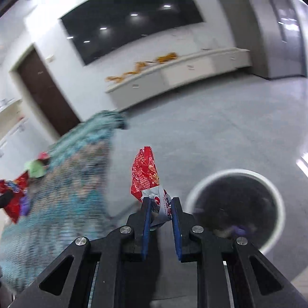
the camera and point (61, 128) more than 40 inches apart? (Y/N) -> Y
Relative to the camera, is point (272, 118) nearer than the red-and-white wrapper seen at (145, 175)? (Y/N) -> N
depth from camera for point (282, 209)
Round it. -> 9 inches
From the camera's viewpoint, is the round white-rimmed bin seen at (234, 211) closer in than point (100, 54)? (Y/N) -> Y
What's the camera's distance to point (88, 120)? Round it. -> 20 inches
In this picture, how far from the camera is point (154, 272)? Round it. -> 17 inches
